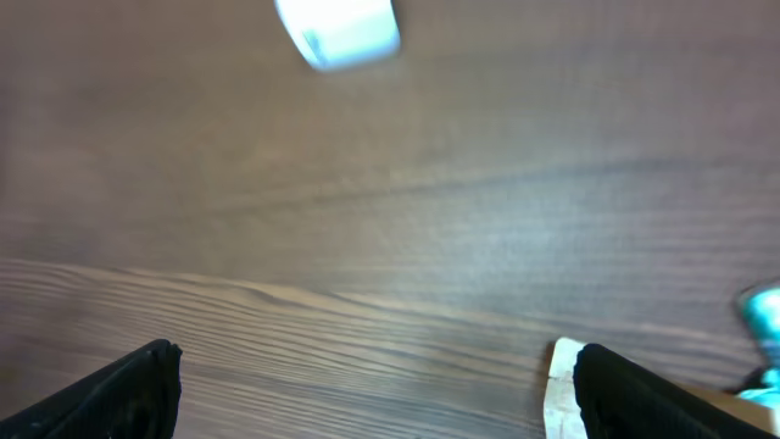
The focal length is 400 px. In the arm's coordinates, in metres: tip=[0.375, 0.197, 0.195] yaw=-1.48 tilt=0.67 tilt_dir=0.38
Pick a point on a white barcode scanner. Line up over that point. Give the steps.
White barcode scanner: pixel (343, 31)
Spot straight below the gripper: (448, 323)
Gap right in the image ≈ -0.078 m
Gap up in the image ≈ 0.233 m
Image right, in the arm's axes = (cos(yaw), sin(yaw)) = (cos(-1.48), sin(-1.48)) = (0.091, -0.996)
Image up, in the arm's axes = (-sin(yaw), cos(yaw)) = (0.996, 0.091)
Move = gap right * image right + gap up * image up = -0.078 * (0.091, -0.996) + 0.233 * (0.996, 0.091) = (0.225, 0.099) m
Goal = tip + move = (0.375, 0.197) + (0.225, 0.099) = (0.600, 0.296) m
Distance to move = sqrt(0.225^2 + 0.099^2) = 0.246 m
Lined up already (within 0.02 m)? 0.246 >= 0.02, so no
